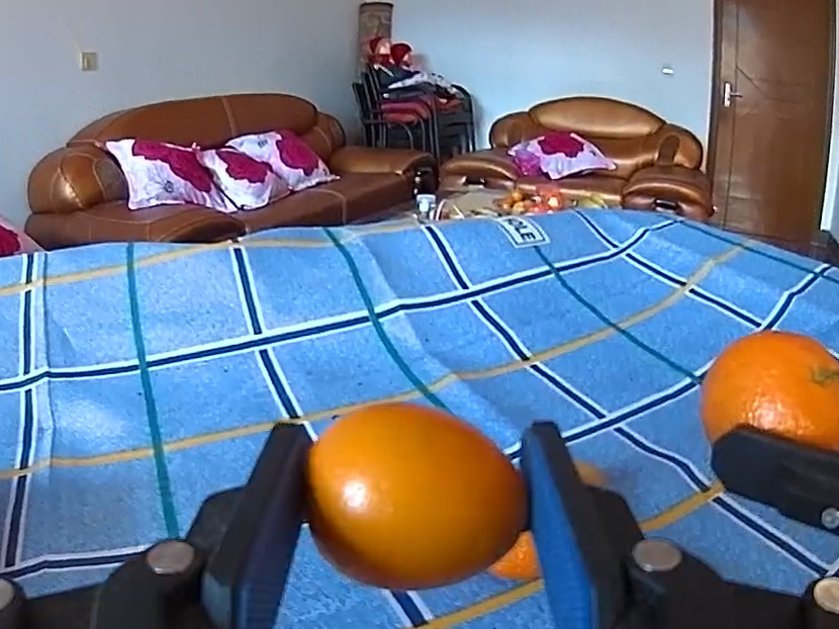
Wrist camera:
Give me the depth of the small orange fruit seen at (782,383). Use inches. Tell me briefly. It's about 5.4 in away.
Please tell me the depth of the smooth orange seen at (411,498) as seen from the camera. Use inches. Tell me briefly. The camera is 3.7 in from the smooth orange seen at (411,498).
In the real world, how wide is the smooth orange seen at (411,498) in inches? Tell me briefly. My estimate is 1.5 in.
